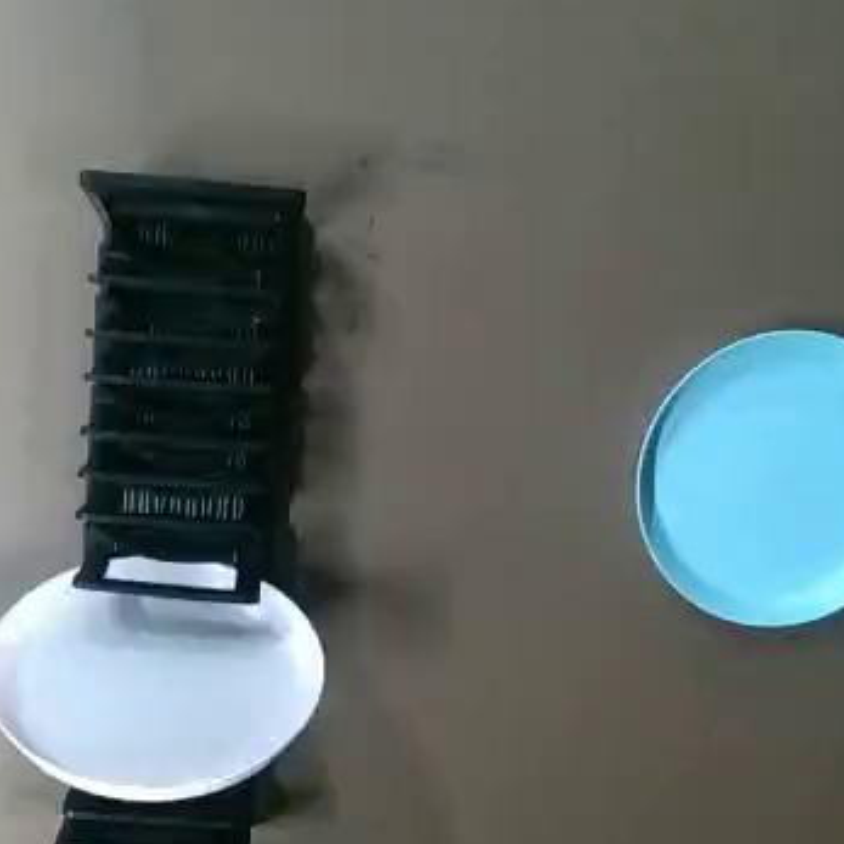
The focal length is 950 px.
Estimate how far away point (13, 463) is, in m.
0.59
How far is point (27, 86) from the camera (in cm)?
55.2
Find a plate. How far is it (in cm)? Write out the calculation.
Location: (784, 475)
Edge pixels: (784, 332), (784, 623)
Size in the image = 623 - 332 = 291 px
Physical size ≈ 18.4 cm
Distance from the camera = focal length · physical size / size in the image = 950 · 18.4 / 291 = 60.1 cm
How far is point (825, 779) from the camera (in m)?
0.64
